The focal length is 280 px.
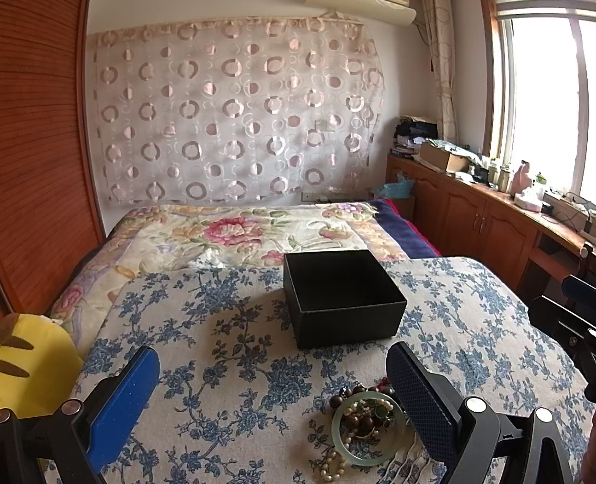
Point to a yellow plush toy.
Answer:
(7, 391)

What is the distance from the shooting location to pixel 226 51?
5.570 feet

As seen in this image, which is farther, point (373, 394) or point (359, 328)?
point (359, 328)

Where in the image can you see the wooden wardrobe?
(21,161)

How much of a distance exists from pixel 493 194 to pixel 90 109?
9.237 ft

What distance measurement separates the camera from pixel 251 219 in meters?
1.39

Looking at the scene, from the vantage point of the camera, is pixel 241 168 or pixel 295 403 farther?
pixel 241 168

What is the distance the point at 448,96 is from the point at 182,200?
7.540ft

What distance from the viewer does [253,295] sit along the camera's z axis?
39.7 centimetres

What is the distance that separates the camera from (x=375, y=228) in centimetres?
138.2

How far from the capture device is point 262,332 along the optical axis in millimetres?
331

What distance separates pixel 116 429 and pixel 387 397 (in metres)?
0.23

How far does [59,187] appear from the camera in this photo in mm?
791

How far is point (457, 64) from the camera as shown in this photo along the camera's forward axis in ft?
5.58

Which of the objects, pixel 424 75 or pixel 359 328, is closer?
pixel 359 328

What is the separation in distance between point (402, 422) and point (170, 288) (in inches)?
14.39

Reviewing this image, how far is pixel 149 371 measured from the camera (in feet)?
0.30

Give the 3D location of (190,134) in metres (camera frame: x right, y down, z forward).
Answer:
(-0.786, -0.827, 1.910)

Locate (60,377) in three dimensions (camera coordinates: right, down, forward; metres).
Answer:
(-0.476, 0.264, 0.369)
